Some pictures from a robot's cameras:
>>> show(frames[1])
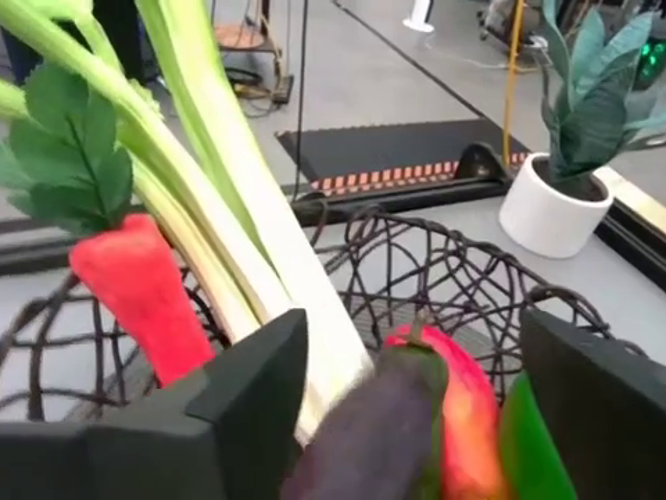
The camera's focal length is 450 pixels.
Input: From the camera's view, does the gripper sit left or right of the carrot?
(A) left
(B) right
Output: (B) right
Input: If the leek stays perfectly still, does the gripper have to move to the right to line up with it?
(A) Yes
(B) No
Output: (B) No
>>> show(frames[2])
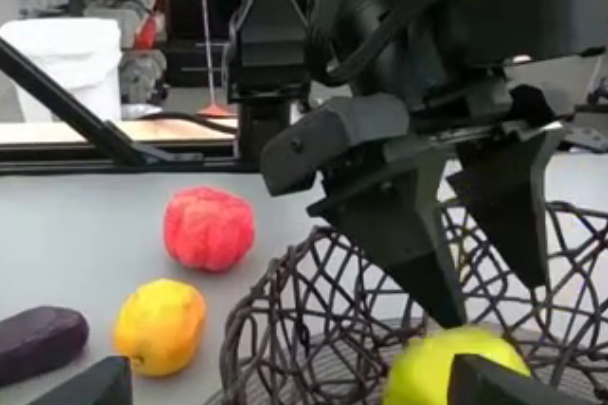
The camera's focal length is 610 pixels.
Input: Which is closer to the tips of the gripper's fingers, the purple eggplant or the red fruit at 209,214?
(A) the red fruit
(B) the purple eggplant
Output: (B) the purple eggplant
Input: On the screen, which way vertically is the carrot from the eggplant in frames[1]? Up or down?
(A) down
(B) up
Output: (B) up
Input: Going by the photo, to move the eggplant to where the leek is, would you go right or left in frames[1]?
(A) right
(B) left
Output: (B) left
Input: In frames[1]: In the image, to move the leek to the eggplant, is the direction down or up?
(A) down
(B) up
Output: (A) down
